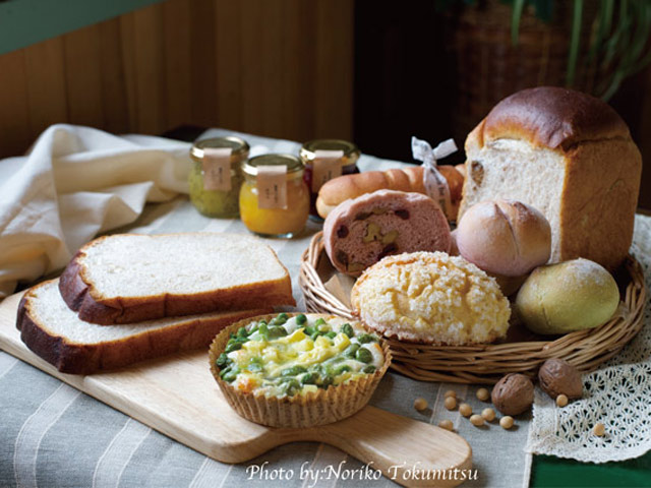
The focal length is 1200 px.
width across the brown nut bread located at (560, 170):
13.3 centimetres
width across the paper tart case:
9.1 centimetres
the wicker basket located at (488, 354) to the bread slice located at (110, 341) dist:
24.1 centimetres
approx. length of the wicker basket located at (488, 354):
20.4 centimetres
